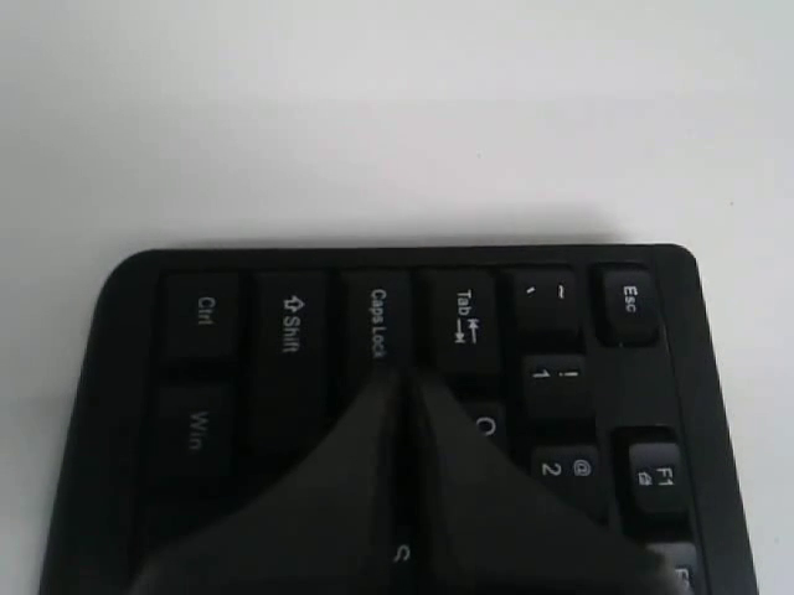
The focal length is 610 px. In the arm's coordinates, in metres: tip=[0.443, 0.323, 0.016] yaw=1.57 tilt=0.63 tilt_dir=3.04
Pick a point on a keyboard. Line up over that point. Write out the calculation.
Keyboard: pixel (204, 310)
Where the gripper would land: (391, 443)
Error right in the image: about -0.043 m
Error up in the image: about 0.028 m
Image right, in the arm's axes = (cos(yaw), sin(yaw)) = (cos(1.57), sin(1.57)) = (0.001, 1.000)
Image up, in the arm's axes = (-sin(yaw), cos(yaw)) = (-1.000, 0.001)
Move = error right * image right + error up * image up = -0.043 * (0.001, 1.000) + 0.028 * (-1.000, 0.001) = (-0.028, -0.043) m
Goal = tip + move = (0.443, 0.323) + (-0.028, -0.043) = (0.415, 0.280) m
Length of the move = sqrt((-0.028)^2 + (-0.043)^2) = 0.051 m
Lined up to begin with (within 0.02 m)? 0.051 >= 0.02, so no
